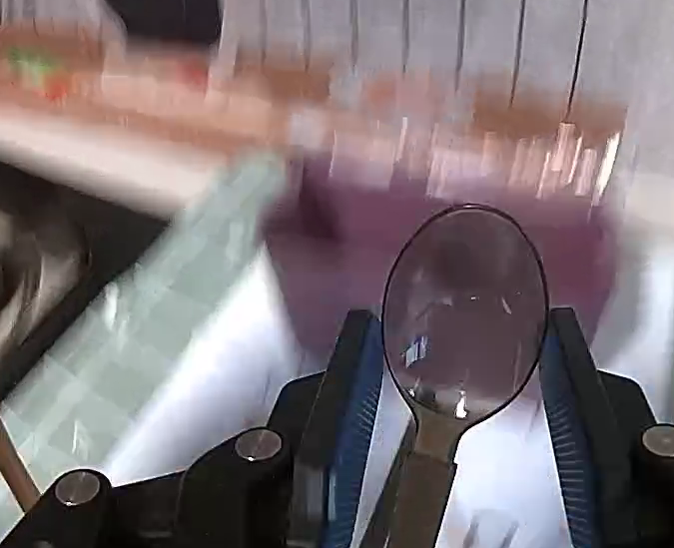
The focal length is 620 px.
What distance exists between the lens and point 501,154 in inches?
17.12

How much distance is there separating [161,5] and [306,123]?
0.561ft

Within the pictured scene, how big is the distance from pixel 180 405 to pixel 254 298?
0.321 feet

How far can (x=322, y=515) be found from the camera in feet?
0.25

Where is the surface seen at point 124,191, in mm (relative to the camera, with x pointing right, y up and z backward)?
(-200, 69, -545)

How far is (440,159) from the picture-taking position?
462mm

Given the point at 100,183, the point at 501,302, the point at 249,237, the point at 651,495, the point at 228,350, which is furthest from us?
the point at 100,183

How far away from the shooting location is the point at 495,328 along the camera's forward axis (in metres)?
0.14

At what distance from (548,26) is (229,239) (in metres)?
0.28

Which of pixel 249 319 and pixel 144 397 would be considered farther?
pixel 249 319

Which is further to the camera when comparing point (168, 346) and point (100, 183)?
point (100, 183)

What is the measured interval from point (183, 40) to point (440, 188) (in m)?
0.30

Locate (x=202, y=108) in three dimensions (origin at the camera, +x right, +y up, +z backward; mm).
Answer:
(-126, 145, -538)

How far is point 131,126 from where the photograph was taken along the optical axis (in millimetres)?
595

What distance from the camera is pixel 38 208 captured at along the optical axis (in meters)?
0.53

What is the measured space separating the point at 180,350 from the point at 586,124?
319mm

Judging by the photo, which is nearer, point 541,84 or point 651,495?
point 651,495

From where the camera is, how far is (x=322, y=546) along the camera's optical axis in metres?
0.07

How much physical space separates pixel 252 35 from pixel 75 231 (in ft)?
0.69

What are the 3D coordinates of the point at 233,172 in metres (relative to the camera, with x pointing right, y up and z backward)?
(-0.089, 0.083, -0.510)

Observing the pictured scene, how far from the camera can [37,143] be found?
0.62m

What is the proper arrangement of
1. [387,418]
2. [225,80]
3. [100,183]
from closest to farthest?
[387,418]
[225,80]
[100,183]

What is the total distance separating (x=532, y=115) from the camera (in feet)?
1.32
